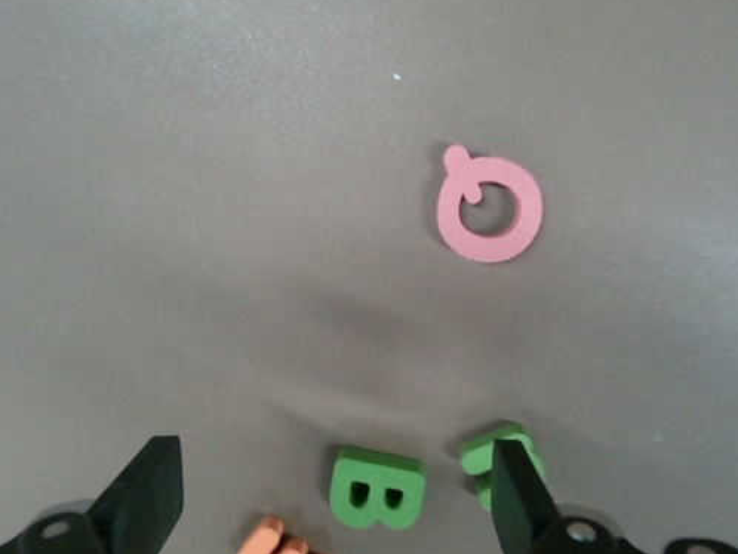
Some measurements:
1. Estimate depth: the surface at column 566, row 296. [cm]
18.7 centimetres
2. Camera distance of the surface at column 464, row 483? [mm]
202 millimetres
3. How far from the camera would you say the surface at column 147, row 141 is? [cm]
19.0 centimetres
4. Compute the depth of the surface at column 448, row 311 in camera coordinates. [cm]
19.1 centimetres
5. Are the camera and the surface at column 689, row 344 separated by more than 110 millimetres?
yes
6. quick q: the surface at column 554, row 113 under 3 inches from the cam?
no
